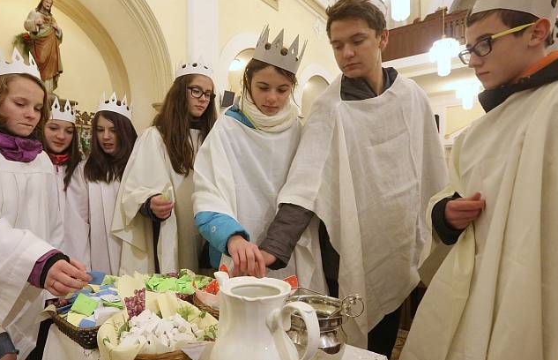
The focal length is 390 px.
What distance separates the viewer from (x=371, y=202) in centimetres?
170

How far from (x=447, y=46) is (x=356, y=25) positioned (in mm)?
7293

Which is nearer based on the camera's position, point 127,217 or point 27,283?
point 27,283

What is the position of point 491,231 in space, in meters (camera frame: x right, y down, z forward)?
(0.65, 0.16, 1.23)

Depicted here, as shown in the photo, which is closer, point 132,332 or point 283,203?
point 132,332

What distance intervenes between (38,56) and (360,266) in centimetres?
464

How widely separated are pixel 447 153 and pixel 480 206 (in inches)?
443

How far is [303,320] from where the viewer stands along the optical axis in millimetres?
802

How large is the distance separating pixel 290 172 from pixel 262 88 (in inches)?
15.6

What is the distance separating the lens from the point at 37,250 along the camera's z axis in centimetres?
135

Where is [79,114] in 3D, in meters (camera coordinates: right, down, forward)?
(-2.62, -0.86, 4.90)

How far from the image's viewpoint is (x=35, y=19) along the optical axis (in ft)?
13.9

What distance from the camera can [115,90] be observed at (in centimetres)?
554

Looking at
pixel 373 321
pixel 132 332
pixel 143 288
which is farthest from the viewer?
pixel 373 321

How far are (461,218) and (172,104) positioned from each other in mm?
1721

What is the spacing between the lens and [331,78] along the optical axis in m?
9.62

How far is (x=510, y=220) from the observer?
1.20 m

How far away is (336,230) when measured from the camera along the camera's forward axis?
5.36ft

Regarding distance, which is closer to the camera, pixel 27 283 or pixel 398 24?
pixel 27 283

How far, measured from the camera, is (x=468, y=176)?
1439mm

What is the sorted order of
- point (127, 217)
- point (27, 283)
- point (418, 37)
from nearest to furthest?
point (27, 283), point (127, 217), point (418, 37)

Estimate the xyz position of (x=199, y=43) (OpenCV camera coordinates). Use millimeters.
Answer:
(-1158, -1982, 5497)

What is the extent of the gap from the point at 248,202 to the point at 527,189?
3.29ft
